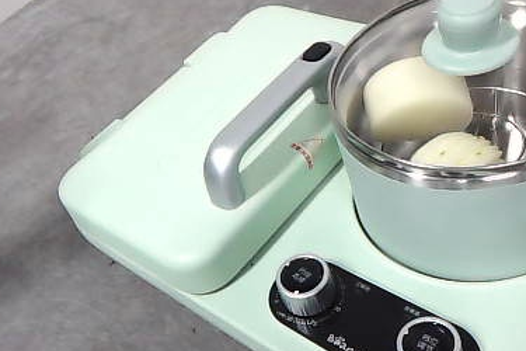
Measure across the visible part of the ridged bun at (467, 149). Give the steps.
Actual size ~ 4.3 cm
Endpoints: (418, 149), (500, 149)
Size in the image = 500 - 418 = 82 px
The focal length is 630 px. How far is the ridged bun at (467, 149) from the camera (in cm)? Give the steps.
Distance = focal length * actual size / size in the image = 630 * 4.3 / 82 = 33.0 cm
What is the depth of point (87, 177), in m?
0.458
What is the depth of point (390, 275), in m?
0.378
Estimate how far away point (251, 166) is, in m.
0.404
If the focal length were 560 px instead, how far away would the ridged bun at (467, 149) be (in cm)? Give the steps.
Distance = focal length * actual size / size in the image = 560 * 4.3 / 82 = 29.4 cm
